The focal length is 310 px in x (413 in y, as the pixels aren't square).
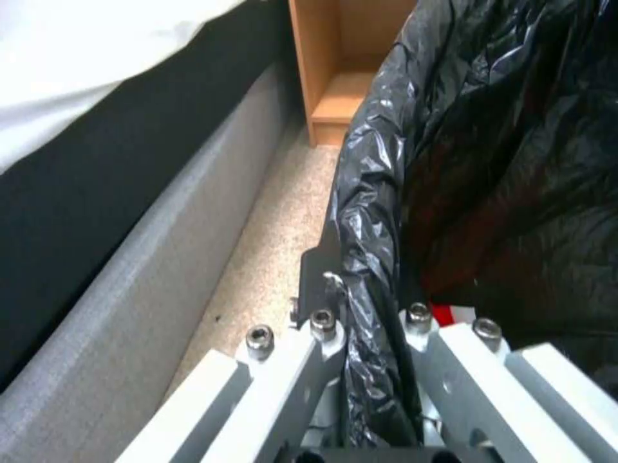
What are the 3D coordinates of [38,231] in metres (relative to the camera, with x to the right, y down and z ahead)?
(-0.273, -0.002, 0.313)

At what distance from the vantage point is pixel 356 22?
35.30 inches

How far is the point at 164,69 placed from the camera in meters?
0.405

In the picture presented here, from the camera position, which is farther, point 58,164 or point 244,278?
point 244,278

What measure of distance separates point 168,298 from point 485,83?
43.2 centimetres

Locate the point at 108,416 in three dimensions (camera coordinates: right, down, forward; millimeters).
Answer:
(-249, 170, 386)

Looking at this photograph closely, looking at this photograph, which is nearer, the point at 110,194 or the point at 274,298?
the point at 110,194

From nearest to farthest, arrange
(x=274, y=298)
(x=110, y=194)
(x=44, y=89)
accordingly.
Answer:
(x=44, y=89), (x=110, y=194), (x=274, y=298)

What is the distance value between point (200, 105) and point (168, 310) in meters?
0.237

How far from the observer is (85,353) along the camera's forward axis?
347 mm

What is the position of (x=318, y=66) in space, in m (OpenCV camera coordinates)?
(0.027, -0.311, 0.769)

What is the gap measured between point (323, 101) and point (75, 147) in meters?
0.591

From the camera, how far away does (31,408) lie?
312 mm

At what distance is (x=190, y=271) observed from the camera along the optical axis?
493 millimetres

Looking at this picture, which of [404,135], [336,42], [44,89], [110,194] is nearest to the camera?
[404,135]

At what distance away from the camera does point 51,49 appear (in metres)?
0.290

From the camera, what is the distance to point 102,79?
0.336 metres

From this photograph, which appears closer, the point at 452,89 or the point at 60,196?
the point at 452,89

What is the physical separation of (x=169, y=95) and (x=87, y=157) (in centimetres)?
12.5

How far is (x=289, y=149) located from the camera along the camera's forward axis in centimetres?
78.3

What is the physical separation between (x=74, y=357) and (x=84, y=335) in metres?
0.019

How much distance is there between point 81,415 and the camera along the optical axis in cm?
35.3

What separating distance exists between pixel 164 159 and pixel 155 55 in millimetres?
101
